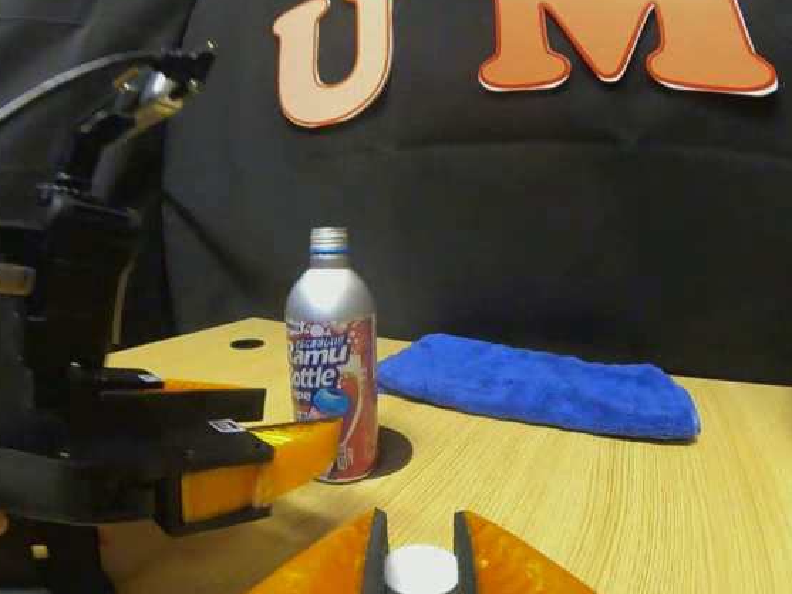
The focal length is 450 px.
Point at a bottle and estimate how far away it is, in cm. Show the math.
Pixel: (332, 374)
Edges: (289, 357), (376, 352)
Size in pixels = √((376 − 289)² + (357 − 352)²) = 87 px
Actual size ≈ 5.9 cm
Depth = focal length × actual size / size in pixels = 450 × 5.9 / 87 = 30.5 cm
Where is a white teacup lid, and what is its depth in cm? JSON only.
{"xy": [421, 577], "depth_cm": 10.8}
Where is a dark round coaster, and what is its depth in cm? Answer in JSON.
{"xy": [393, 454], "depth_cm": 37.1}
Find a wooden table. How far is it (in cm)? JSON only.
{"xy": [752, 536], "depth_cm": 20.8}
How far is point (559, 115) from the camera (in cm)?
47.4
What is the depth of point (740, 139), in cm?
36.0
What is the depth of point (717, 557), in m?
0.200
